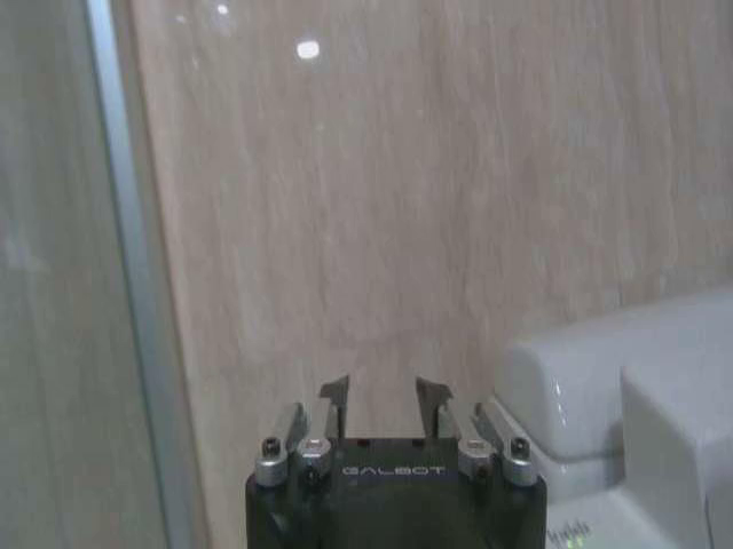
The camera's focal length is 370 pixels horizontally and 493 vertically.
distance from the spot at pixel (202, 295) to the spot at pixel (339, 144) (cm): 30.4
estimated depth of the spot at pixel (300, 361) (cm): 63.9
the spot at pixel (401, 327) depth value (cm): 65.5
depth at the spot at pixel (339, 144) (cm): 63.2
